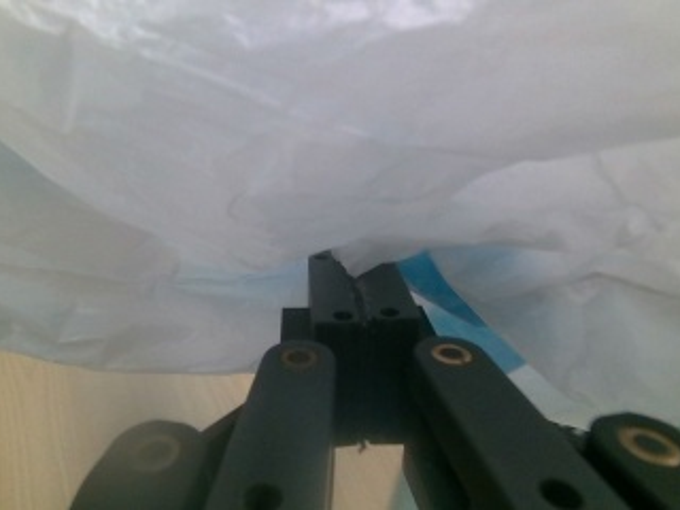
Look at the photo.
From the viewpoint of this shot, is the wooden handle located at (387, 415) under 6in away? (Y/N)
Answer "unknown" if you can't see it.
unknown
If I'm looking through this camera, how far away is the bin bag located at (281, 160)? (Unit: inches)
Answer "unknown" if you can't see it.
3.6
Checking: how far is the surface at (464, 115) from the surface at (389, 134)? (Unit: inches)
0.5
